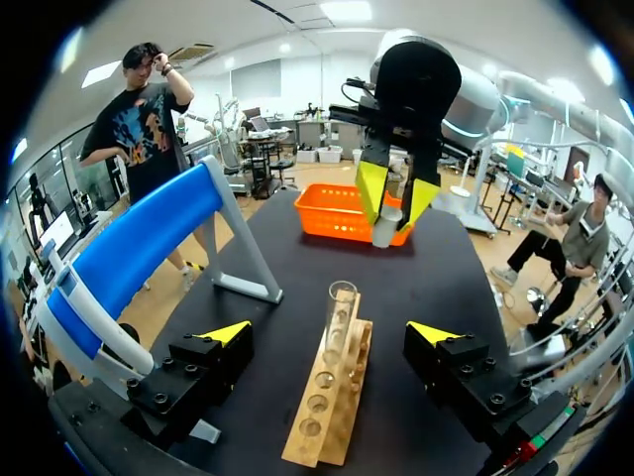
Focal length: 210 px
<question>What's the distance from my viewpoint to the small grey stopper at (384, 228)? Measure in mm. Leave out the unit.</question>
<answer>138</answer>
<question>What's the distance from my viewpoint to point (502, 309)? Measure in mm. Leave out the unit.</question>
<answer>1118</answer>
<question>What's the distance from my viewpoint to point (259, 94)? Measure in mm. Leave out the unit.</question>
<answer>4319</answer>
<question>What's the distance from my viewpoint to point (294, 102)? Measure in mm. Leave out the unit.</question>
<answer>4328</answer>
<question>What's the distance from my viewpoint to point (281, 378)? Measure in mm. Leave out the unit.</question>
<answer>272</answer>
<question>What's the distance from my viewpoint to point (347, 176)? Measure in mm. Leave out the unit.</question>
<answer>3047</answer>
